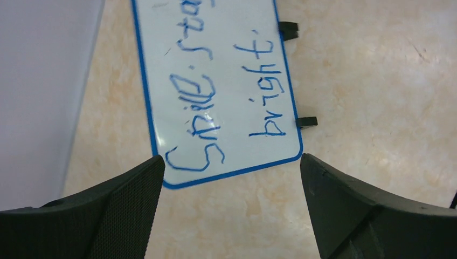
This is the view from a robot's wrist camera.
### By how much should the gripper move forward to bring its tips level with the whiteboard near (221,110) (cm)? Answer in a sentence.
The remaining forward travel before the fingers are even with the whiteboard near (221,110) is 12.5 cm.

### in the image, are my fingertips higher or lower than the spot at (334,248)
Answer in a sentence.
The fingertips are higher in the image.

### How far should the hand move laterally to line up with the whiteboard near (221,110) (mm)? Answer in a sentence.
Seen from the wrist camera, the whiteboard near (221,110) is offset from the fingertips by 14 mm left.

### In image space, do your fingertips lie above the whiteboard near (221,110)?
No.

